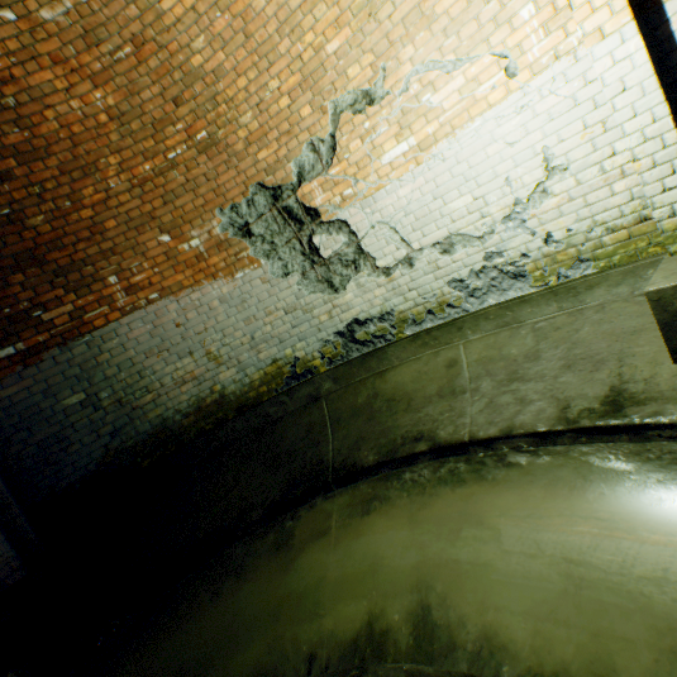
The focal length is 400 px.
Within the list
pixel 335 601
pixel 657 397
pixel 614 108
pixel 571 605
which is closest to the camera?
pixel 571 605

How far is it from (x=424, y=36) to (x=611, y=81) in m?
1.54

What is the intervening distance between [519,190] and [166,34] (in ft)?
11.5

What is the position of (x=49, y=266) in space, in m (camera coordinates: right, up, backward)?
(-3.13, 0.78, -4.20)

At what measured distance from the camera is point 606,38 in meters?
2.77

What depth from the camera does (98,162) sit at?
4108mm

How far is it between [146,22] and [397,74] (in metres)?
2.30

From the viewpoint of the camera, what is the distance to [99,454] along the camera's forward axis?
4.34 meters

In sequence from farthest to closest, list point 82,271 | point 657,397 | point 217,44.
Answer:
point 82,271 → point 217,44 → point 657,397

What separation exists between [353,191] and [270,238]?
110cm

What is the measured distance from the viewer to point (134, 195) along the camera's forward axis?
438 centimetres

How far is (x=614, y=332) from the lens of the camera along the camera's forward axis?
327 centimetres

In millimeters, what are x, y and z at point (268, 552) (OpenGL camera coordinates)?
(-549, -1662, -3136)

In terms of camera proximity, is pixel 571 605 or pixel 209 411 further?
pixel 209 411

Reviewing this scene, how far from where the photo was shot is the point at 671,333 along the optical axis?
2.69 meters

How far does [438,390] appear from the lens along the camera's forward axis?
13.2ft

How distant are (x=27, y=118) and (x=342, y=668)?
494 centimetres

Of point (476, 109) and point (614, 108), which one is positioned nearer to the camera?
point (614, 108)

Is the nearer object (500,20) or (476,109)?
(500,20)

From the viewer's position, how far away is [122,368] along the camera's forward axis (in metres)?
4.51

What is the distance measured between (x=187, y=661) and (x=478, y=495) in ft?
6.75

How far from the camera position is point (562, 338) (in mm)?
3546

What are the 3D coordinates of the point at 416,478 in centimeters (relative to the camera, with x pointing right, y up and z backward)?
(60, -109, -318)
